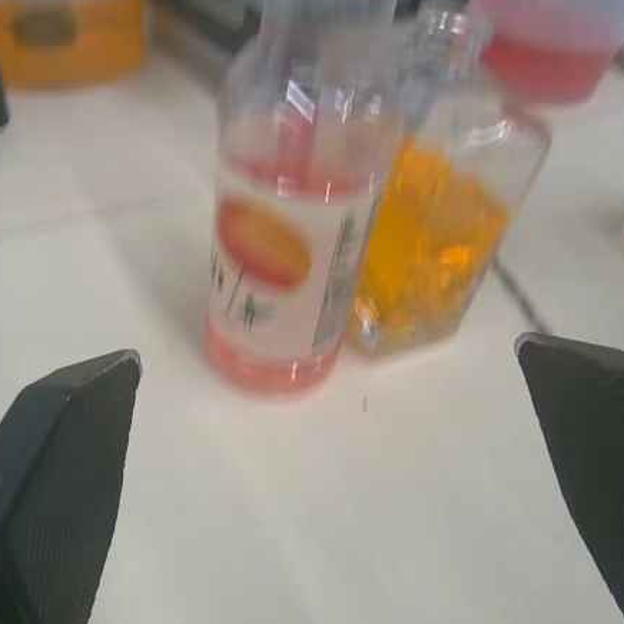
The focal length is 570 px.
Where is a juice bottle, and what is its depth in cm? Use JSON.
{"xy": [286, 238], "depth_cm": 19.1}
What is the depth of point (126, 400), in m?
0.10
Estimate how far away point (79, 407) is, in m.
0.07
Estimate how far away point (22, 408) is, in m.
0.07
